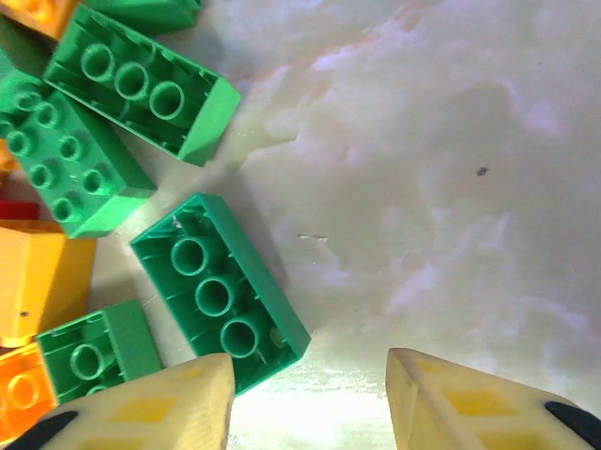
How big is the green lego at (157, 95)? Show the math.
Physical size ≈ 6.7 cm
Edges: (59, 44), (224, 130)
Size in the image = sqrt((224 - 59)^2 + (130 - 44)^2) = 186 px
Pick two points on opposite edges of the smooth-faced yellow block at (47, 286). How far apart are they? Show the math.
Physical size ≈ 4.4 cm
Edges: (47, 222), (47, 329)
Size in the image = 329 - 222 = 107 px
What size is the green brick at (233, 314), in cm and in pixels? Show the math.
Physical size ≈ 6.5 cm
Edges: (170, 214), (272, 374)
Size in the image = sqrt((272 - 170)^2 + (374 - 214)^2) = 190 px
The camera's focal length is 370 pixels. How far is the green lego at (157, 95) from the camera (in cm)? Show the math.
Distance from the camera = focal length * physical size / size in the image = 370 * 6.7 / 186 = 13.3 cm
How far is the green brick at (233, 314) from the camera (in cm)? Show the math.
Distance from the camera = focal length * physical size / size in the image = 370 * 6.5 / 190 = 12.7 cm
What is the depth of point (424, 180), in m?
0.129
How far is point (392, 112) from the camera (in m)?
0.132
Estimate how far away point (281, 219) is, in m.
0.139
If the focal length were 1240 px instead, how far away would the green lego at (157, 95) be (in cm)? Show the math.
Distance from the camera = focal length * physical size / size in the image = 1240 * 6.7 / 186 = 44.7 cm
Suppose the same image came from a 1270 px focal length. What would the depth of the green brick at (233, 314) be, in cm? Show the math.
Distance from the camera = focal length * physical size / size in the image = 1270 * 6.5 / 190 = 43.4 cm
